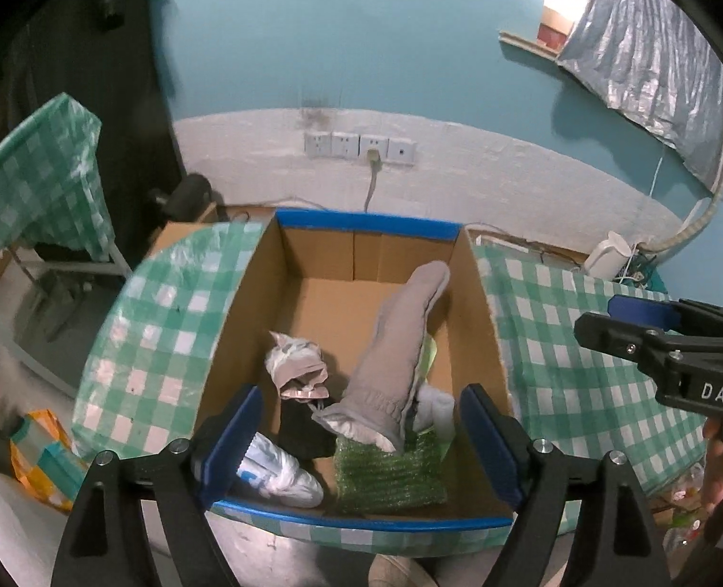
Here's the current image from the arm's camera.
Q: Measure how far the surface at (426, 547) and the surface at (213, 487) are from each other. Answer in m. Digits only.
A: 0.27
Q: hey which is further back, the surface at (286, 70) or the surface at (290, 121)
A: surface at (290, 121)
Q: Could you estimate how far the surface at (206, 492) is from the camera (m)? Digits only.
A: 0.06
